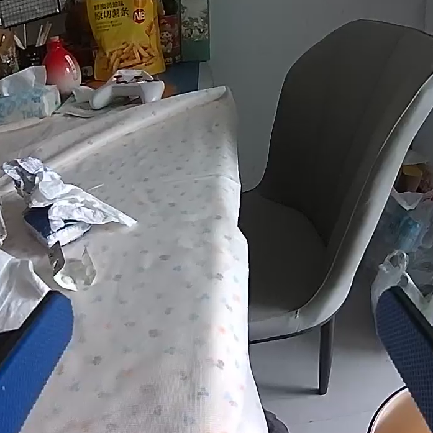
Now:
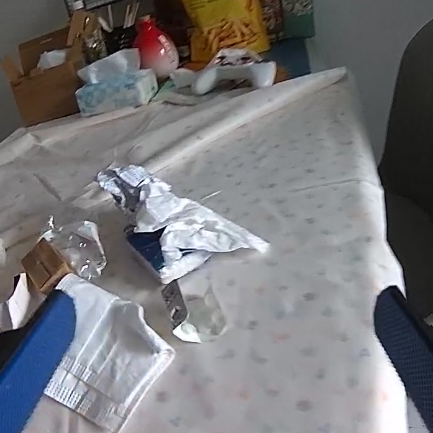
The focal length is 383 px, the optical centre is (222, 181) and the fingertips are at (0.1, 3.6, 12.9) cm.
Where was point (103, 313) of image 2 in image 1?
[2, 268]
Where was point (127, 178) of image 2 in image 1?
[25, 167]
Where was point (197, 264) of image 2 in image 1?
[78, 234]
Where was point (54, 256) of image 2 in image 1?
out of view
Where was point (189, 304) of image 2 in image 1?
[69, 262]
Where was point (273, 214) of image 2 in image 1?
[143, 199]
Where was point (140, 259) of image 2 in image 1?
[34, 232]
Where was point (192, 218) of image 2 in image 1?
[74, 198]
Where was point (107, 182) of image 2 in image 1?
[10, 170]
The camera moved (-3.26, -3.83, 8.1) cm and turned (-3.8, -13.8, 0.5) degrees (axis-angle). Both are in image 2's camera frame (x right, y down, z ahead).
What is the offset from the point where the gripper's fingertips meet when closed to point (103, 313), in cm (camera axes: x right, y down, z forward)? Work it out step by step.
Same point in image 1: (2, 268)
Lens distortion: noticeable, but triangulation still works here
Without the rotation = (2, 268) rotated by (3.8, 13.8, -0.5) degrees = (114, 236)
Parallax in y = 236 - 313 = -77 px
Pixels from centre = 236 - 181 = 55 px
Depth = (focal length · move down - pixels from centre · move ahead) / parallax = (383 · (-3.83) - 55 · 8.1) / (-77) = (-1466.89 - 445.5) / (-77) = -1912.39 / (-77) = 24.8 cm
Right of the camera ≈ -8.4 cm
Down from the camera ≈ 9.3 cm
Offset = (right, down, depth) - fingertips = (-8.4, 9.3, 24.8) - (0.1, 3.6, 12.9) = (-8.5, 5.7, 11.9) cm
Would closing now pinch that exact spot? no
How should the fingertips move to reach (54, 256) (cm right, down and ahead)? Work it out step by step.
Same point in image 1: out of view, so can't triangulate
Depth ≈ 28.3 cm
Right of the camera ≈ -13.6 cm
Down from the camera ≈ 6.0 cm
Offset = (right, down, depth) - fingertips = (-13.6, 6.0, 28.3) - (0.1, 3.6, 12.9) = (-13.7, 2.4, 15.4) cm
Would closing now pinch that exact spot? no
